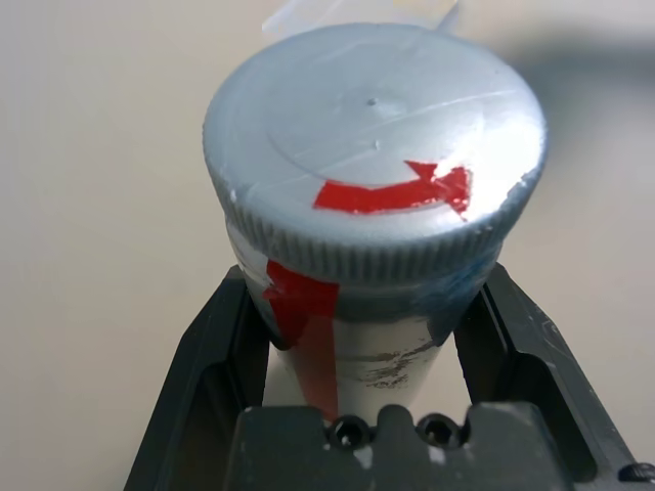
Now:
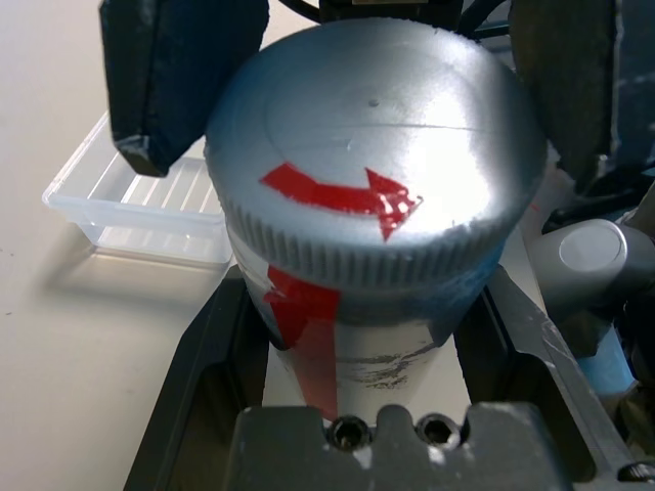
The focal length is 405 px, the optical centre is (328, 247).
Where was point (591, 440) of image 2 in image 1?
on the gripper
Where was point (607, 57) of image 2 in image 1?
moved
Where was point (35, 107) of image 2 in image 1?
out of view
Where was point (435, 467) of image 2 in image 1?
on the gripper
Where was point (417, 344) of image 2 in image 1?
on the gripper
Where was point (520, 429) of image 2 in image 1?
on the gripper
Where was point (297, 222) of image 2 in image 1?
moved
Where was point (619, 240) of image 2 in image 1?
out of view
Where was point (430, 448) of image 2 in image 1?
on the gripper
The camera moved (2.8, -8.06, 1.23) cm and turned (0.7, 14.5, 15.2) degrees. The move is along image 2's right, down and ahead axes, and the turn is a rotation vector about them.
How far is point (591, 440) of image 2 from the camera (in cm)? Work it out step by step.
Match in image 1: it moves with the camera, so can't triangulate
Estimated depth ≈ 6.2 cm
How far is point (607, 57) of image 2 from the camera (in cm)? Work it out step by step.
Match in image 1: it moved, so can't triangulate
Estimated depth ≈ 5.6 cm
